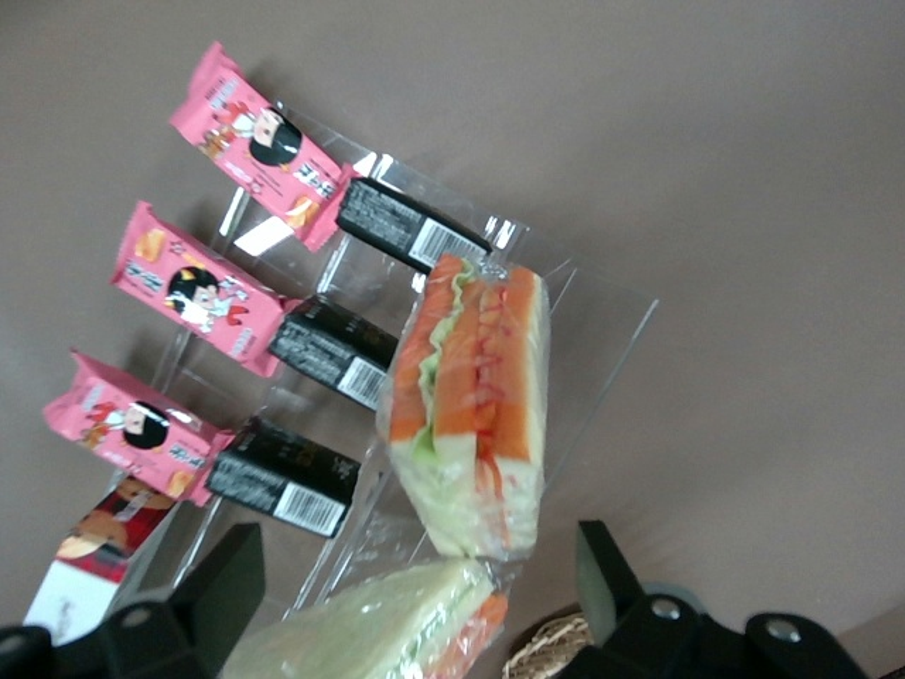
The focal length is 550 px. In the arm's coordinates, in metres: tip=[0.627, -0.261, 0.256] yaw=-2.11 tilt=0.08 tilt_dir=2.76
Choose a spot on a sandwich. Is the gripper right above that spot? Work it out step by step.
Sandwich: at (375, 623)
Where the gripper would land: (427, 494)
Offset right in the image ≈ -0.031 m
Offset up in the image ≈ -0.098 m
Image right, in the arm's axes = (cos(yaw), sin(yaw)) = (cos(-2.11), sin(-2.11)) = (-0.513, -0.858)
Image up, in the arm's axes = (-sin(yaw), cos(yaw)) = (0.858, -0.513)
Move = offset right · image right + offset up · image up = -0.031 · (-0.513, -0.858) + (-0.098) · (0.858, -0.513) = (-0.068, 0.077) m
New position = tip + move = (0.627, -0.261) + (-0.068, 0.077) = (0.559, -0.184) m
Distance to move = √((-0.068)² + 0.077²) = 0.103 m
Lined up (within 0.02 m)? 0.103 ≥ 0.02, so no
